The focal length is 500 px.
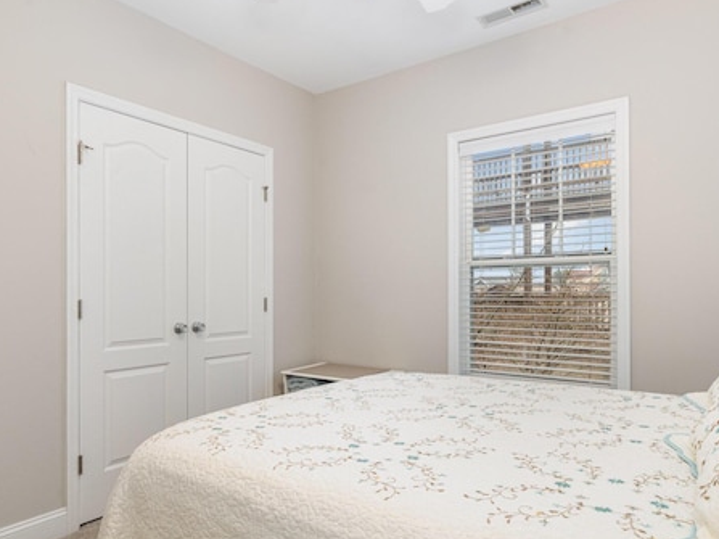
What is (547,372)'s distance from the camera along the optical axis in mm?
2904

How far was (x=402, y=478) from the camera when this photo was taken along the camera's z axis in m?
1.10

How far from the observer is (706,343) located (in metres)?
2.43

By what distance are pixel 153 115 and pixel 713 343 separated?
3065mm

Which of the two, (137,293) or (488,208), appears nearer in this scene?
(137,293)

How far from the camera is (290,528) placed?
1.01 meters

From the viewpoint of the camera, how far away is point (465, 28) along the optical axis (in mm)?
2949

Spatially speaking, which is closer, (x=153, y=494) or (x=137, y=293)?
(x=153, y=494)

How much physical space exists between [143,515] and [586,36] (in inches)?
120

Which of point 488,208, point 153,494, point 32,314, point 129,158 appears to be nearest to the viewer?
point 153,494

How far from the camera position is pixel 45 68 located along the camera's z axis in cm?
233

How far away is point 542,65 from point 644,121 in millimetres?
653

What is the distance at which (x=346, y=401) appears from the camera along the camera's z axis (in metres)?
1.87

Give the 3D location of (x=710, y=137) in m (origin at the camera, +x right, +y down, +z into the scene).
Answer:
(1.68, -0.63, 2.47)

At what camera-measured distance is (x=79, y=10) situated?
97.3 inches

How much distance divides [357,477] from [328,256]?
2.76 metres

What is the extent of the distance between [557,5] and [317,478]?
2732mm

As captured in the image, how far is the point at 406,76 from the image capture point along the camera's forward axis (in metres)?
3.45

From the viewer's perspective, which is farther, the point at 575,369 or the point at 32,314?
the point at 575,369

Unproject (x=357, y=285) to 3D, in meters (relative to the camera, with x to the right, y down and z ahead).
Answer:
(-0.01, 0.12, 3.63)

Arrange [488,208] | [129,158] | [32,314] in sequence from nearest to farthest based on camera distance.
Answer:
[32,314]
[129,158]
[488,208]

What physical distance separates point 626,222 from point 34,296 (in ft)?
9.57

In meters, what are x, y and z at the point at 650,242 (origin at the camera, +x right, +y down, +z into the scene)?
(1.49, -0.13, 2.60)
